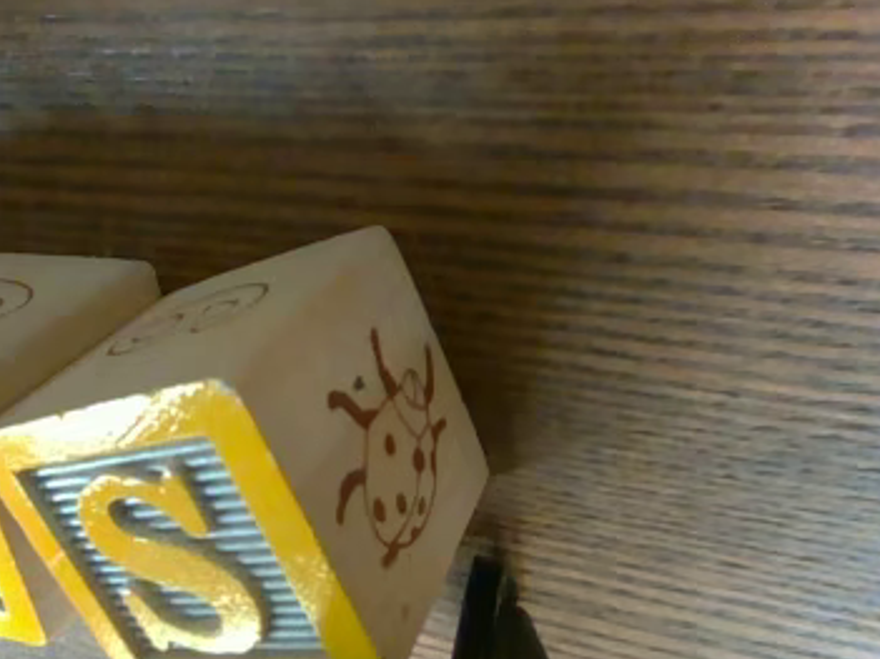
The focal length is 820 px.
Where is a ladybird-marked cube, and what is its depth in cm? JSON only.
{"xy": [234, 469], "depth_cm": 6.0}
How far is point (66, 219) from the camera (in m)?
0.094
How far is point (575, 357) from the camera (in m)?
0.079
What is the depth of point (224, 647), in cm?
7.1
